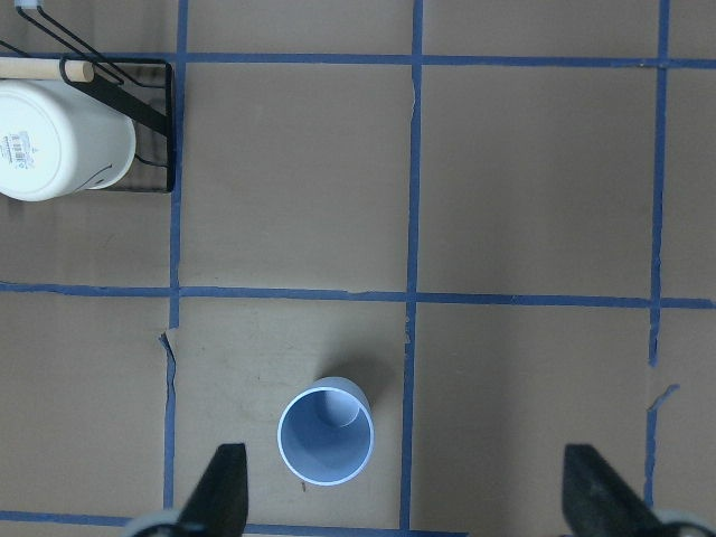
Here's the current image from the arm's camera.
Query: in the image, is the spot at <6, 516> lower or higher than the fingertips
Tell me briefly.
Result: In the image, the spot at <6, 516> appears lower than the fingertips.
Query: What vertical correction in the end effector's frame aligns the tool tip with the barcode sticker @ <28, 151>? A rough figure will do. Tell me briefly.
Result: It's 12 centimeters up.
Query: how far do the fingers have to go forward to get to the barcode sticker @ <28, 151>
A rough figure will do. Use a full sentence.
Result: Ignoring sideways offset, the barcode sticker @ <28, 151> is ahead of the fingertips along the approach axis by 23 centimeters.
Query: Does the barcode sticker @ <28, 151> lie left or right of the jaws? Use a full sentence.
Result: In the photo, the barcode sticker @ <28, 151> is found to the left of the gripper.
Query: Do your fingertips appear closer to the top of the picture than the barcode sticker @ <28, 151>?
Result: No.
